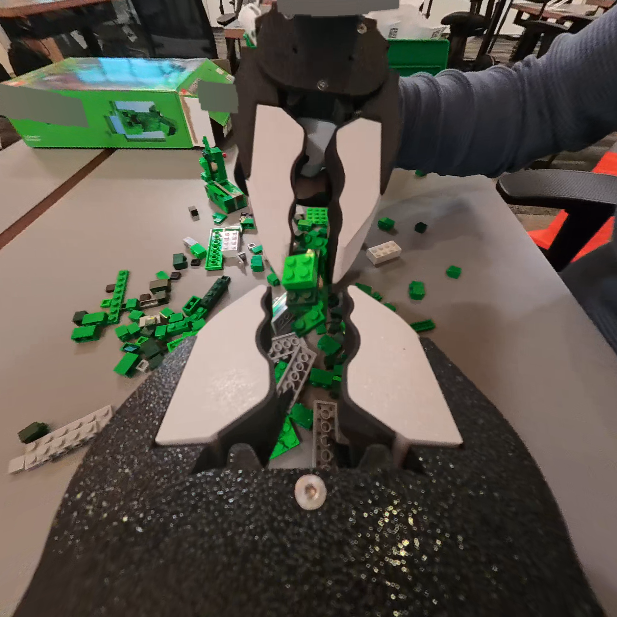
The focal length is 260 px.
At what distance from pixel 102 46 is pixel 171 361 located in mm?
5035

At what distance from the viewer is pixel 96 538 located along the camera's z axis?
4.7 cm

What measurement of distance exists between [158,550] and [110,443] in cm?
2.9

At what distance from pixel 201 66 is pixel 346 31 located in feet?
1.570

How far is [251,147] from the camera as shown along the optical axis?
0.137m

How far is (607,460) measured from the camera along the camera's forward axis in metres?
0.168

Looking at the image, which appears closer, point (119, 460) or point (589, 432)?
point (119, 460)

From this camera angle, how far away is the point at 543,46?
169.2 cm

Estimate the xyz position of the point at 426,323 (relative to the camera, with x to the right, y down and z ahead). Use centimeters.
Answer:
(10.1, 1.2, 22.6)

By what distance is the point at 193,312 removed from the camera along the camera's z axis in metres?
0.226

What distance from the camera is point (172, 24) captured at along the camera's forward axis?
60.56 inches

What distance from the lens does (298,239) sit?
16.4 centimetres

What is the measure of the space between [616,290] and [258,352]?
12.75 inches

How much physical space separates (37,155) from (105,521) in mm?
602

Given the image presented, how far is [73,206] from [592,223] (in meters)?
0.762

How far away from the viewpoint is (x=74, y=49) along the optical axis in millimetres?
3157

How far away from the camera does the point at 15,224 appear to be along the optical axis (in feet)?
1.005

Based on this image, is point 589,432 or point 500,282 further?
point 500,282

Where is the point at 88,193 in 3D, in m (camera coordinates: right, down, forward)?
(-0.290, -0.153, 0.350)

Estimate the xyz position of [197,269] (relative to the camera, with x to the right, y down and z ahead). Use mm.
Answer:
(-112, -40, 268)

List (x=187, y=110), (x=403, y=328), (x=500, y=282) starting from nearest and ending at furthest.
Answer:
1. (x=403, y=328)
2. (x=500, y=282)
3. (x=187, y=110)

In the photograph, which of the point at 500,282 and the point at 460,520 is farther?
the point at 500,282

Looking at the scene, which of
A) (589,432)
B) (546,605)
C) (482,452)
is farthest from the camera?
(589,432)
